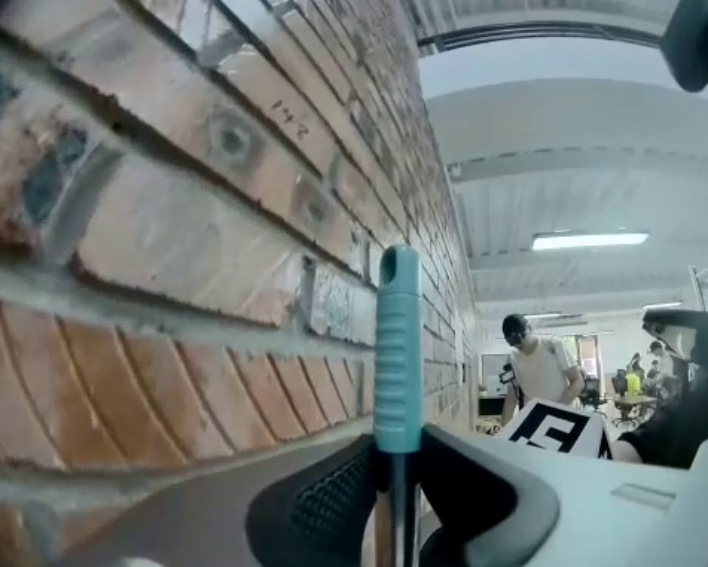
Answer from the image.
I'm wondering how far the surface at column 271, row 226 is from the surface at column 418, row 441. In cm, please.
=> That's roughly 13.4 cm.
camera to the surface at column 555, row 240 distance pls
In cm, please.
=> Close to 149.3 cm.
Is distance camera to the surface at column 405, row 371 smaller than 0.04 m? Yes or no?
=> no
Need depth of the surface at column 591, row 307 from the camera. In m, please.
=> Somewhere near 3.208 m.
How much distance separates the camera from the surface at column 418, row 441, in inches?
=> Around 3.1 in.
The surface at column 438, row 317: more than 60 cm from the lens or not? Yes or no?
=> no
